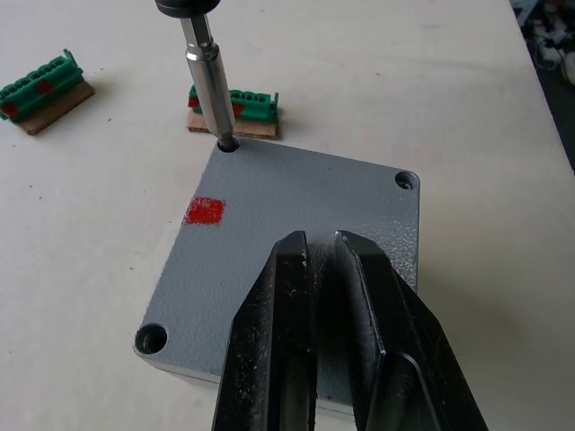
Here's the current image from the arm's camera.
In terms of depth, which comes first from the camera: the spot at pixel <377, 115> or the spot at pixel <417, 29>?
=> It's the spot at pixel <377, 115>.
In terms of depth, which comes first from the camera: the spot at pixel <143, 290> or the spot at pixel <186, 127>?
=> It's the spot at pixel <143, 290>.
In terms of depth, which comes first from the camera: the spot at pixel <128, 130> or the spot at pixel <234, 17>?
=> It's the spot at pixel <128, 130>.
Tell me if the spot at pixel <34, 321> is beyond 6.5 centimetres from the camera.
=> yes
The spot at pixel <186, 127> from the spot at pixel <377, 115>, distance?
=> Somewhere around 11.3 centimetres.
